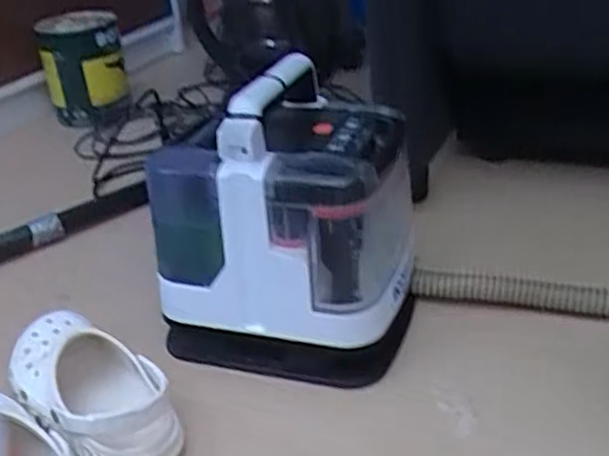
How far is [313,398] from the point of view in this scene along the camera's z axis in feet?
2.33

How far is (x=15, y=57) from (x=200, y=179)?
0.71 meters

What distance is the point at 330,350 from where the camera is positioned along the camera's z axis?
2.215 ft

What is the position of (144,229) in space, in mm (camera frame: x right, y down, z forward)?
(-197, 2, 881)

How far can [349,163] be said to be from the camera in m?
0.60

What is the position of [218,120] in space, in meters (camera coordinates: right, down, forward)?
(-0.073, -0.091, 0.608)

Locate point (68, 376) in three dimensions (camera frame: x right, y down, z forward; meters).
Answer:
(-0.217, 0.136, 0.654)

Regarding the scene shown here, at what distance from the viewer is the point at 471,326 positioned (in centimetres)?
80.3

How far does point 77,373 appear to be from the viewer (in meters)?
0.66

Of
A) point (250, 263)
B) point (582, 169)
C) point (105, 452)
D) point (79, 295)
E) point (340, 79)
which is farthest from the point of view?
point (340, 79)

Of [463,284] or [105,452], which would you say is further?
[463,284]

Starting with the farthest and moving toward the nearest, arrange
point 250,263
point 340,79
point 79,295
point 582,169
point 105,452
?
point 340,79 > point 582,169 > point 79,295 > point 250,263 > point 105,452

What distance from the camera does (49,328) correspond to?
0.72 m

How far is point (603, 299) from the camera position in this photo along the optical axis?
0.74 meters

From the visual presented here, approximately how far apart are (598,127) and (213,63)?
67.3 centimetres

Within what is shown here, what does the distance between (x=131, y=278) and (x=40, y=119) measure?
531 mm

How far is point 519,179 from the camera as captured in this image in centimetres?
103.1

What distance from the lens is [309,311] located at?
659 mm

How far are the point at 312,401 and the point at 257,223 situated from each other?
0.20 metres

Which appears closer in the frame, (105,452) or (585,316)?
(105,452)

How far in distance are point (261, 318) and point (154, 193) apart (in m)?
0.15

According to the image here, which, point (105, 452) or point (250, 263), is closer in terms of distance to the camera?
point (105, 452)

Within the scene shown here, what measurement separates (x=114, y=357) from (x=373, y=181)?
294 millimetres
